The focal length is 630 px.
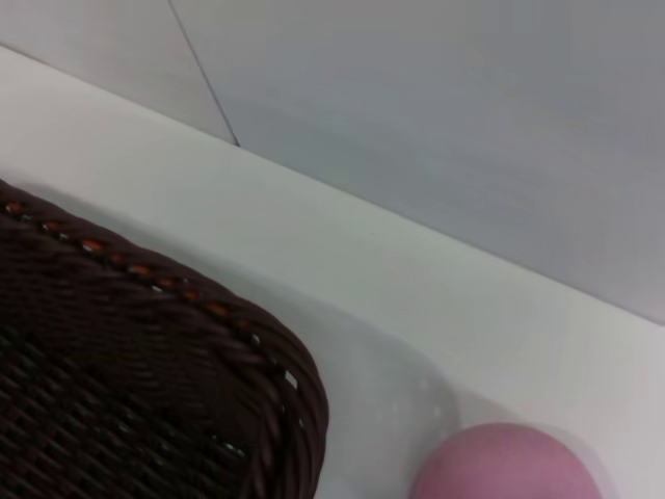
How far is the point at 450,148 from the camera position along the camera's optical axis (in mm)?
247

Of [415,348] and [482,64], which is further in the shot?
[415,348]

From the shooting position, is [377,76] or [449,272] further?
[449,272]

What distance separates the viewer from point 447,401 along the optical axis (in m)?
0.295

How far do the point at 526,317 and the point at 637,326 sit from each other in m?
0.049

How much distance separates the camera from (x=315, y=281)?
330mm

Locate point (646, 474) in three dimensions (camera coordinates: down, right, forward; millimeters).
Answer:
(94, 129, 267)

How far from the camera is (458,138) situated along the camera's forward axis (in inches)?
9.39

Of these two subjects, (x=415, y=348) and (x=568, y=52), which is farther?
(x=415, y=348)

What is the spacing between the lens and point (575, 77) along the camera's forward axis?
18.6cm

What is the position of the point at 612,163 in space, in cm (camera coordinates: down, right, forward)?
(-2.9, 8.9, 20.8)

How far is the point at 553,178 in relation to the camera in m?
0.230

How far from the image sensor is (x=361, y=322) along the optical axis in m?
0.317

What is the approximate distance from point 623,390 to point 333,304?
0.141 meters

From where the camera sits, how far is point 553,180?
0.231m

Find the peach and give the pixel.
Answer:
[510, 463]

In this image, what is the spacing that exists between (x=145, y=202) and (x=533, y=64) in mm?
245

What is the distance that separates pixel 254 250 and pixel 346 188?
0.060 m
